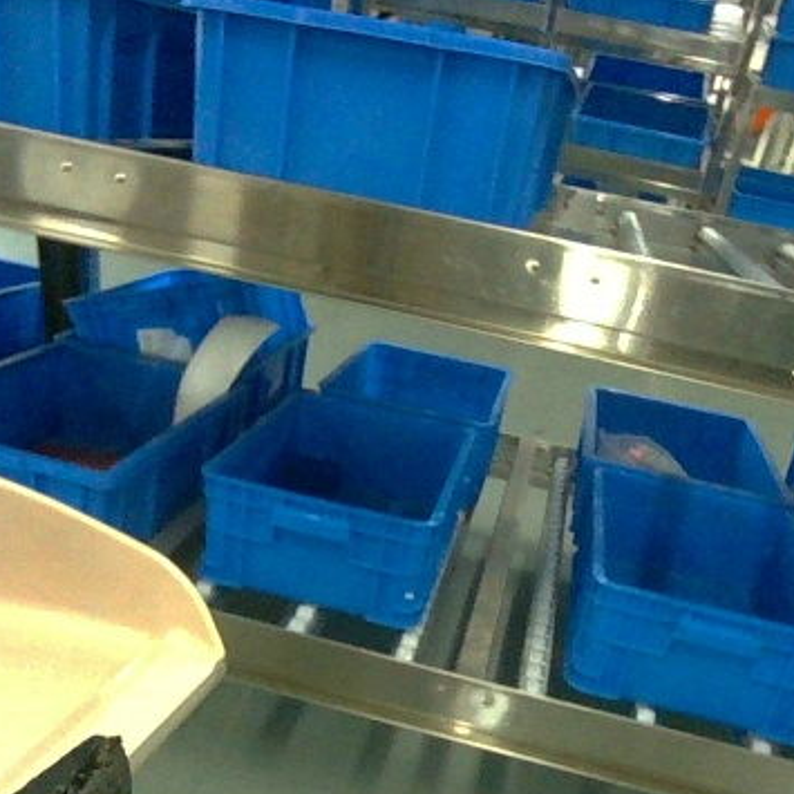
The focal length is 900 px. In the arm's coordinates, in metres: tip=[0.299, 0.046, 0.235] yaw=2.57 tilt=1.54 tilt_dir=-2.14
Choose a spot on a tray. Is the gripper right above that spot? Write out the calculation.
Tray: pixel (23, 631)
Spot straight below the gripper: below the picture
Error right in the picture ≈ -0.130 m
Error up in the picture ≈ 0.159 m
Picture right, in the arm's axes = (cos(yaw), sin(yaw)) = (cos(2.57), sin(2.57)) = (-0.841, 0.541)
Picture up, in the arm's axes = (-sin(yaw), cos(yaw)) = (-0.541, -0.841)
Move = error right · picture right + error up · picture up = -0.130 · (-0.841, 0.541) + 0.159 · (-0.541, -0.841) = (0.023, -0.204) m
New position = tip + move = (0.299, 0.046) + (0.023, -0.204) = (0.322, -0.158) m
Length of the move = √(0.023² + (-0.204)²) = 0.205 m
Lined up (within 0.02 m)? 0.205 ≥ 0.02, so no
